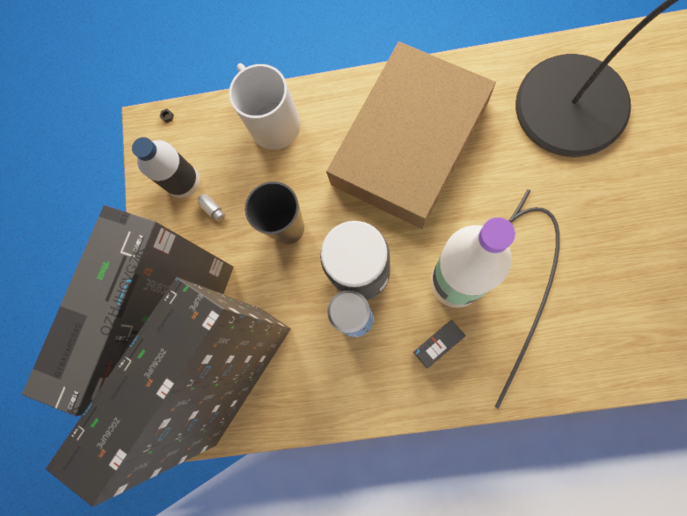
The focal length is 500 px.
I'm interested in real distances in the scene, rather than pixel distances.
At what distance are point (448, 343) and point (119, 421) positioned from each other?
418mm

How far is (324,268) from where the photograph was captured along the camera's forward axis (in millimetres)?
640

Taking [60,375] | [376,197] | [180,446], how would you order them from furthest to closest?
[376,197]
[180,446]
[60,375]

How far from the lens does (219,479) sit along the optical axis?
1.01 metres

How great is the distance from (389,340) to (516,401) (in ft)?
0.65

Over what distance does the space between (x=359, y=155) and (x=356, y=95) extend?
0.14m

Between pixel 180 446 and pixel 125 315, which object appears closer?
pixel 125 315

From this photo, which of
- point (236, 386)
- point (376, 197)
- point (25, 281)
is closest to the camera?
point (236, 386)

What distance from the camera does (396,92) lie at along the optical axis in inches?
29.44

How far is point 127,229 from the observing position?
20.61 inches

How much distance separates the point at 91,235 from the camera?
526 mm

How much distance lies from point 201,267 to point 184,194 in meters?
0.19

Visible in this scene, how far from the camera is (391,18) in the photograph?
1547mm

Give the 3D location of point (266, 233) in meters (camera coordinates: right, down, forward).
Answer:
(-0.104, -0.033, 0.672)

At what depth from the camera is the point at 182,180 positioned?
0.77 meters

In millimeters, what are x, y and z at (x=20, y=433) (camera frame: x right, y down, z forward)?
(-904, 491, 1404)

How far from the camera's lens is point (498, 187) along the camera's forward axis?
76.8cm

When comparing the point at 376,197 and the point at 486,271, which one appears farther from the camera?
the point at 376,197

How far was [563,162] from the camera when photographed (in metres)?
0.77

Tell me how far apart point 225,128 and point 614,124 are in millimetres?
610

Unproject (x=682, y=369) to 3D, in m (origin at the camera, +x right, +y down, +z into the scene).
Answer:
(0.470, 0.154, 0.693)

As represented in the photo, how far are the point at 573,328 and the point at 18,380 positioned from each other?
1.47 m

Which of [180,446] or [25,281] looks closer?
[180,446]
